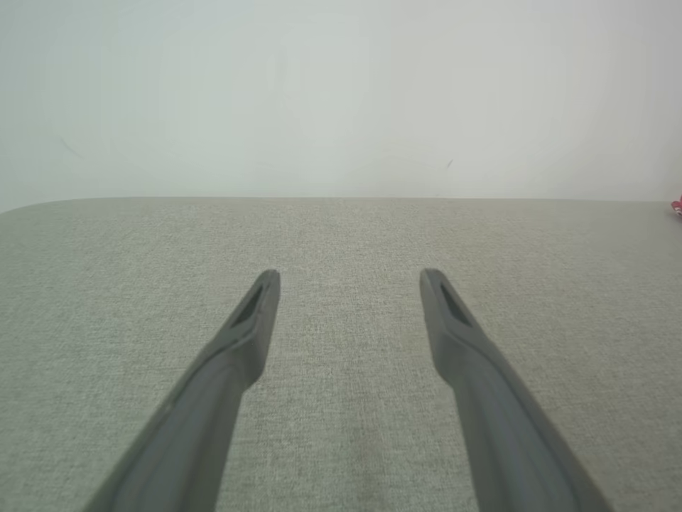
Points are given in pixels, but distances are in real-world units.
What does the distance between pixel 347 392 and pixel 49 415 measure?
0.152 meters

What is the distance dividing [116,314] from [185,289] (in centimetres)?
4.5

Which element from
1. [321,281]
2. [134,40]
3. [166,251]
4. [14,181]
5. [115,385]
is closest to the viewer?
[115,385]

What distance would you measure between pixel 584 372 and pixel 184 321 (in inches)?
9.87

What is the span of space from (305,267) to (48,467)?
186 mm

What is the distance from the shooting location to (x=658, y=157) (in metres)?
0.609

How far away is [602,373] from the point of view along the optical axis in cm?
19.7

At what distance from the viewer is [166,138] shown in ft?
1.683

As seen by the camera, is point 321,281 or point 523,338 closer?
point 523,338

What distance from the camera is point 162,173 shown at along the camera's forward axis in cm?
53.7

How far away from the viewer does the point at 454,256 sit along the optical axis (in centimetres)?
29.5

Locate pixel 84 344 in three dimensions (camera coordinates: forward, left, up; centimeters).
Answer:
(20.2, 15.5, -5.3)

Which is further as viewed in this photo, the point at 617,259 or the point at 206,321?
the point at 617,259

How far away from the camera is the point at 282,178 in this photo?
565 mm

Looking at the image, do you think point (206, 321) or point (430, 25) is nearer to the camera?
point (206, 321)

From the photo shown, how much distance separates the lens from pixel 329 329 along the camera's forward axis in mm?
217

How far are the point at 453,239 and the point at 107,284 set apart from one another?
11.44 inches

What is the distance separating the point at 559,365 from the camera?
0.660 feet

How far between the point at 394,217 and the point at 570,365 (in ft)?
0.702

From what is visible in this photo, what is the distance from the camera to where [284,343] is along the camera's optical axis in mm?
206

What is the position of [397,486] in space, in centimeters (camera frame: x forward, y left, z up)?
(14.6, -2.5, -10.3)

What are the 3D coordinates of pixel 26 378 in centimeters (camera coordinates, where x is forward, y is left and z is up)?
(18.1, 17.5, -6.8)

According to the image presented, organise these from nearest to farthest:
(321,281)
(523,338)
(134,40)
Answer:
1. (523,338)
2. (321,281)
3. (134,40)
